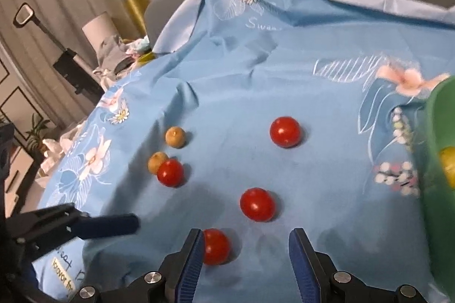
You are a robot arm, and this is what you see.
**Any idea how wide the glossy tomato at <258, 204> is? Tell me briefly.**
Roughly 2.5 cm.

**From the camera's point of view, which is nearer: the glossy tomato at <258, 204> or the blue floral cloth? Answer in a sentence.**
The glossy tomato is in front.

**What's the spatial distance between the glossy tomato at <258, 204> and the blue floral cloth at <355, 72>? Answer in a sentence.**
They're about 20.0 cm apart.

